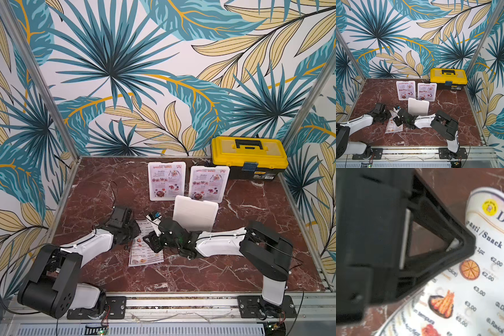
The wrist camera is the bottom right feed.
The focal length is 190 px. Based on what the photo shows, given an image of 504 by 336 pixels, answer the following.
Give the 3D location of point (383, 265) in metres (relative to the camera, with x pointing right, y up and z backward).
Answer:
(-0.015, -0.005, -0.089)

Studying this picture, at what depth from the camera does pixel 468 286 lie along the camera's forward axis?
15.4cm

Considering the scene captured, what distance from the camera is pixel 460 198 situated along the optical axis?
0.185m

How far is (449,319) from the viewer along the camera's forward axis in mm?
154

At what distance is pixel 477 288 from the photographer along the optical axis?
0.149 metres

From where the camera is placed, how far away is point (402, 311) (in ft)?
0.585

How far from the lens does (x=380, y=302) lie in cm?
9.4

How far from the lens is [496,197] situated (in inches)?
6.47

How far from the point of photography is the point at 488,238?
0.157m

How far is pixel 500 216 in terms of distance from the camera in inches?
6.16

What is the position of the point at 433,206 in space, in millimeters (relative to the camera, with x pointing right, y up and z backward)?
(9, 25, -114)

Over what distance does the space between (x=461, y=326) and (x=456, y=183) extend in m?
0.127

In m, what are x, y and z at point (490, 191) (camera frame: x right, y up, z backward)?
(0.066, 0.053, -0.170)
